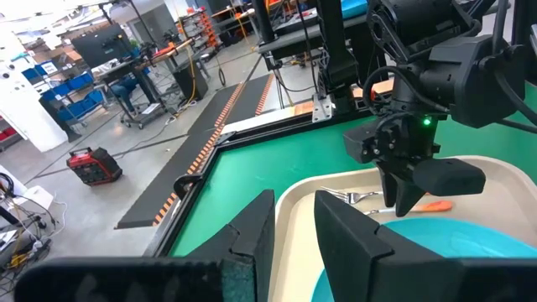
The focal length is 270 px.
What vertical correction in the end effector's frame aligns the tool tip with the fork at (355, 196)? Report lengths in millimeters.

Down by 190 mm.

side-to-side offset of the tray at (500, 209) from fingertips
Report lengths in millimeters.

Right by 317 mm.

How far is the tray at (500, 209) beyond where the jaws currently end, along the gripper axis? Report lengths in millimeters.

239 mm.

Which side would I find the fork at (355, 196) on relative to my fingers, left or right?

Right.

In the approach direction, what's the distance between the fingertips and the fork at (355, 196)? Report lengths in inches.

13.7 in.

